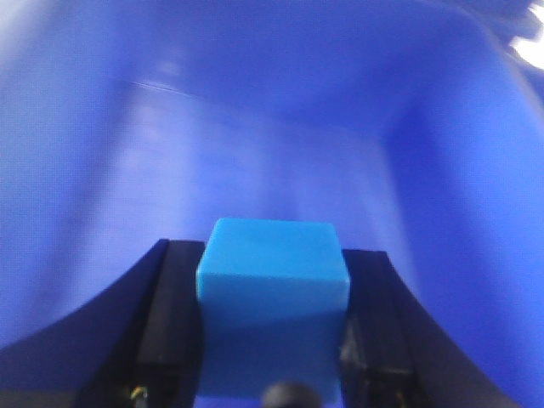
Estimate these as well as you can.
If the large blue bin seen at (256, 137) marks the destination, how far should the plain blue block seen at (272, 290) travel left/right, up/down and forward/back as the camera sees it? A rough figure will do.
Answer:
Left: 1 centimetre, up: 7 centimetres and forward: 35 centimetres
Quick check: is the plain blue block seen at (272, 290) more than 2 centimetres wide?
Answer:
Yes
